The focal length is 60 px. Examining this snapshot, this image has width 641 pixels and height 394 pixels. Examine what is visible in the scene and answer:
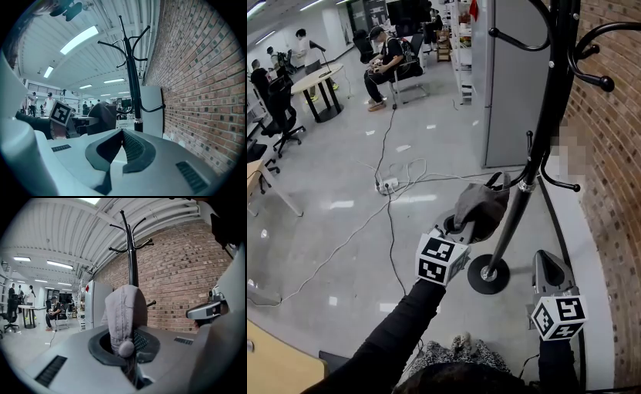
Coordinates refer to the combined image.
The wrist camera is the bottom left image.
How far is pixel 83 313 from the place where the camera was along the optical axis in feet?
6.851

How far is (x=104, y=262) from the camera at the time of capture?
6.880 ft

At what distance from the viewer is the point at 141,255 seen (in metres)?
1.048

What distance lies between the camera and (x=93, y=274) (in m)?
2.892

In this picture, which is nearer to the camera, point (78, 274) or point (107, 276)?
point (107, 276)

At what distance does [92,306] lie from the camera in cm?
103.5

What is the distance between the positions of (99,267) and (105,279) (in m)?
1.012

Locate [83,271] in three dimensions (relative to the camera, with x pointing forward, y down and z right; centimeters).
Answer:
(262.8, -132.4, -207.0)

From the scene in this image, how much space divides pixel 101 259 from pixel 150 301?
210.1 centimetres

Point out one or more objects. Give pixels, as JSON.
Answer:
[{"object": "grey cap", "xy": [125, 313]}]

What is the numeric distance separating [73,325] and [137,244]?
3.824m

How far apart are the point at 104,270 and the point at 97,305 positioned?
167.3cm

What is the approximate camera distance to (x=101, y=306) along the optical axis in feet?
3.867

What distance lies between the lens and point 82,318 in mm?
2294

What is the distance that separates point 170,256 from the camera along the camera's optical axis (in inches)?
25.74

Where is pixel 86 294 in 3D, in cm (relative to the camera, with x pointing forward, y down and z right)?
(130.2, -3.1, -90.3)

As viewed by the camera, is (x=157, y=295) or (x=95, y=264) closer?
(x=157, y=295)

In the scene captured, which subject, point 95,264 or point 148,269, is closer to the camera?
point 148,269
